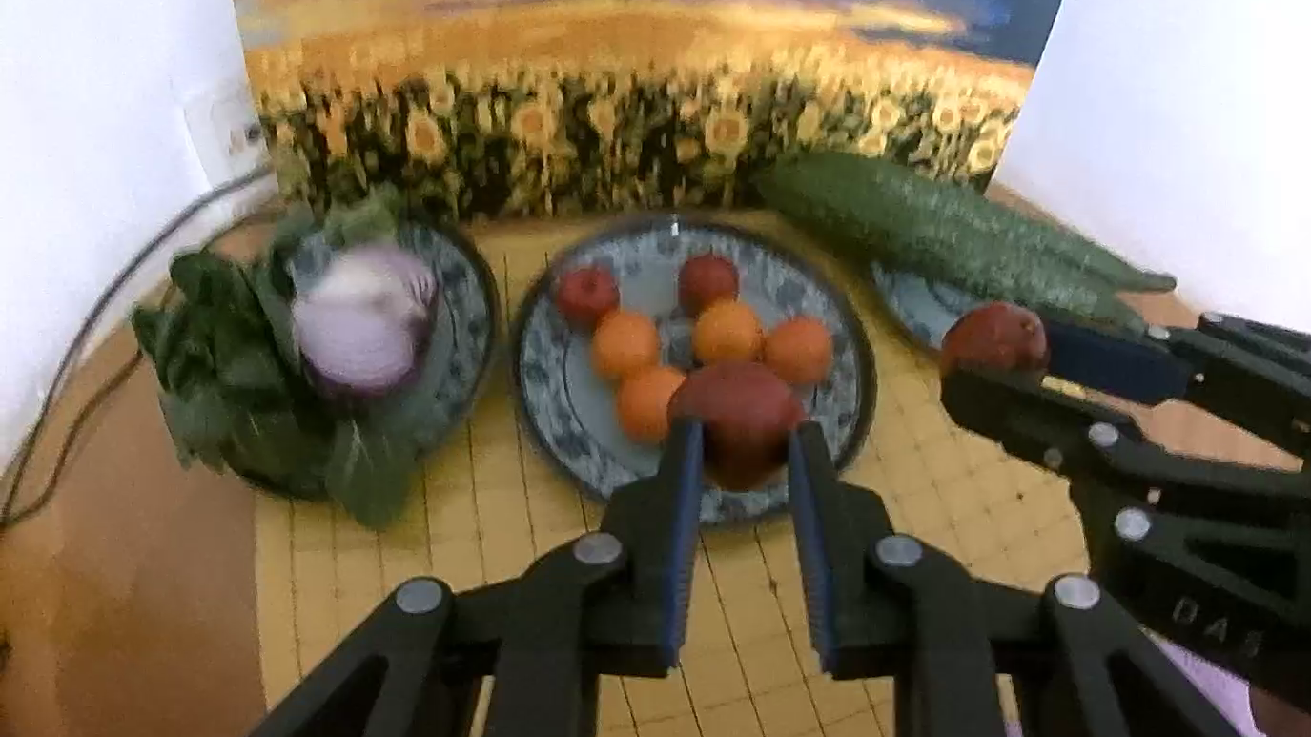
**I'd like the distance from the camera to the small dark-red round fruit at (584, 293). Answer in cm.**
26.6cm

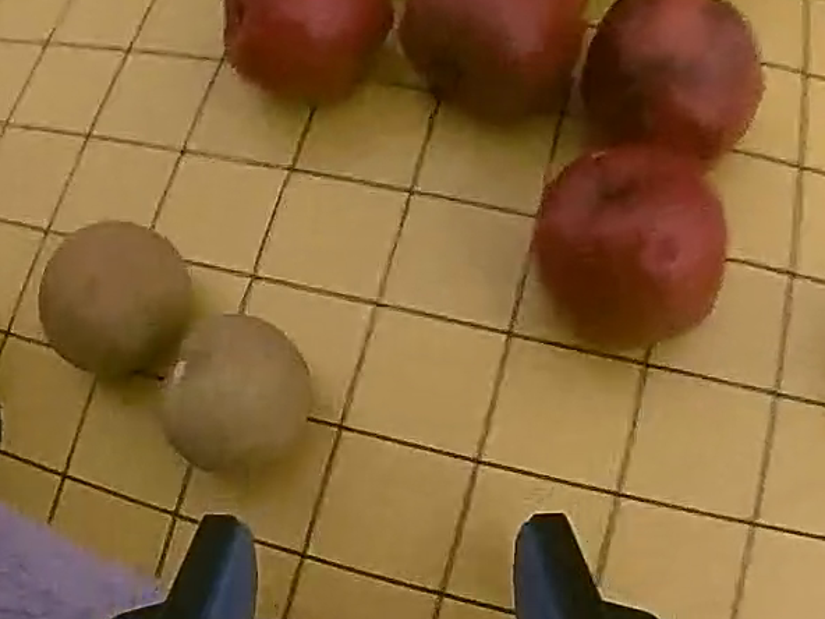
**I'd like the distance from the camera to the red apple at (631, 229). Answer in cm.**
11.9cm

